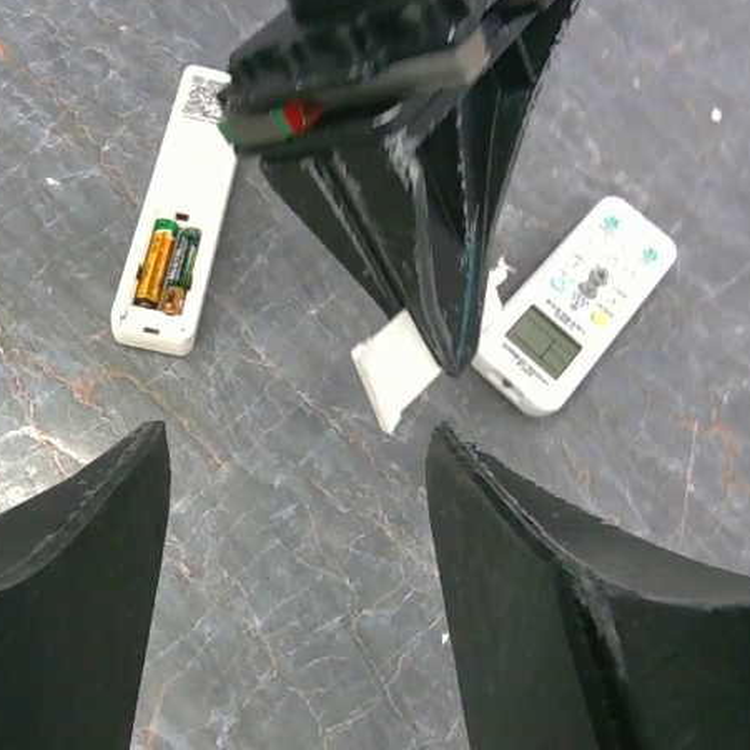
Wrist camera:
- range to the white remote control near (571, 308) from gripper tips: 23.2 centimeters
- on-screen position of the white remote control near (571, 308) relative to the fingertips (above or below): above
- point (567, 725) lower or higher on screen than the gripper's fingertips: lower
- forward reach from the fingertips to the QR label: 22.9 centimeters
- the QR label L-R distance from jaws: left by 5.0 centimeters
